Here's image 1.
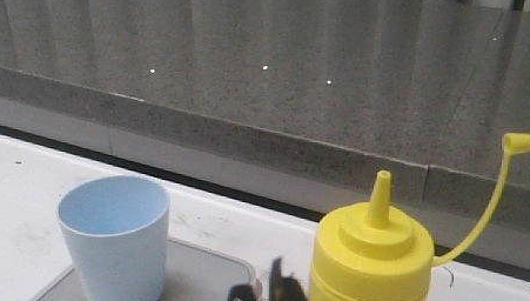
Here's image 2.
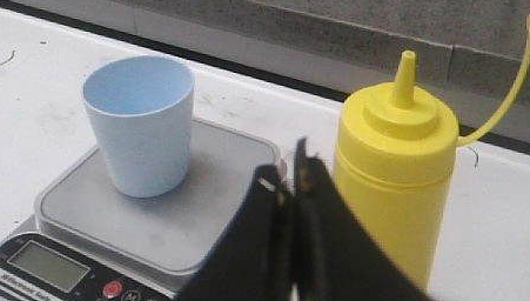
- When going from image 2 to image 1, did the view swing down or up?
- up
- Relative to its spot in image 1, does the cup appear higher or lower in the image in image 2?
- higher
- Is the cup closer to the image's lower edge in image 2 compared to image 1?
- no
